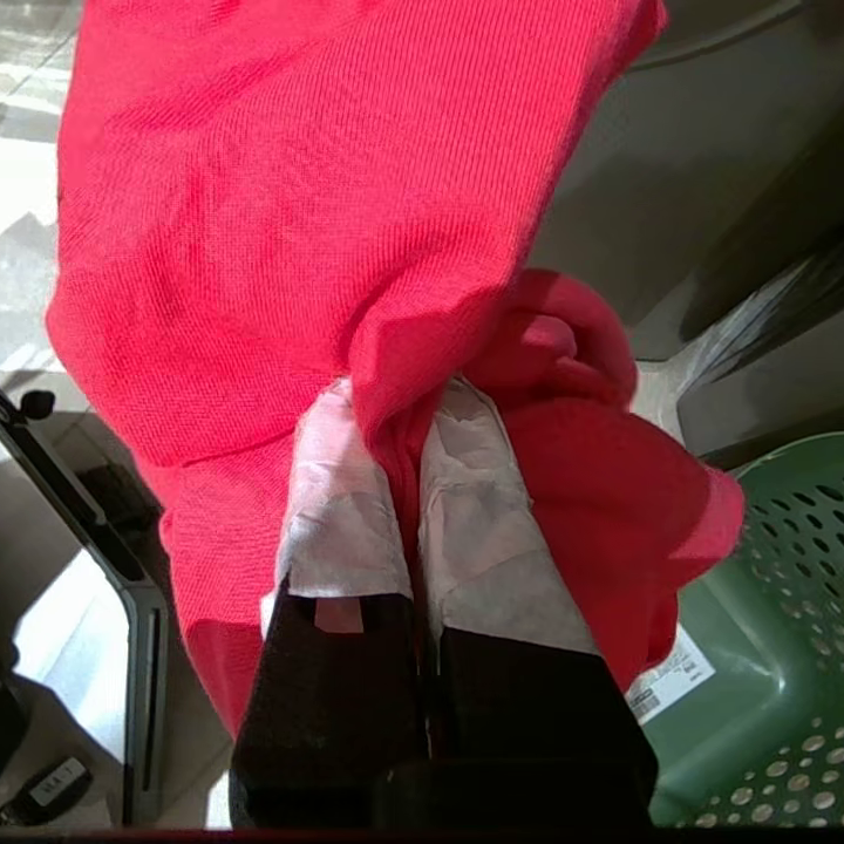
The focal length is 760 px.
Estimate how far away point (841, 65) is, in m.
0.333
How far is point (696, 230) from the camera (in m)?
0.485
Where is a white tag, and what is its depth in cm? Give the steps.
Position in the image: (72, 769)
Edges: (34, 801), (80, 762)
Span in the image = √((80 - 34)² + (801 - 762)²) = 60 px
Real span ≈ 4.2 cm
Distance from the camera = focal length · real span / span in the image = 760 · 4.2 / 60 = 53.2 cm
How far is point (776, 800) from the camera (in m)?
0.617
